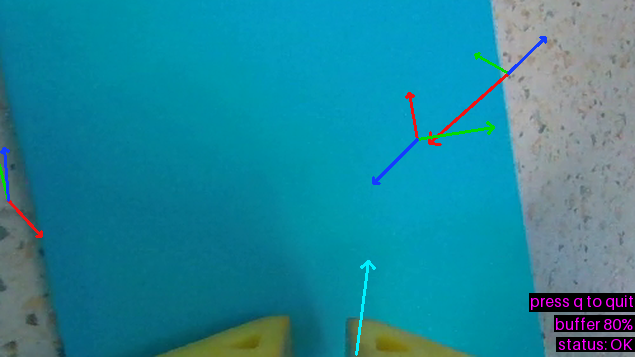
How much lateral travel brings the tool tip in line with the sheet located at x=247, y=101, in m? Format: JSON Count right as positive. {"right_m": -0.013}
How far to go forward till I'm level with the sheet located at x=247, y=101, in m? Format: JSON {"result_m": 0.016}
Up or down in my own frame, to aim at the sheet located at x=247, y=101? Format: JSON {"result": "up"}
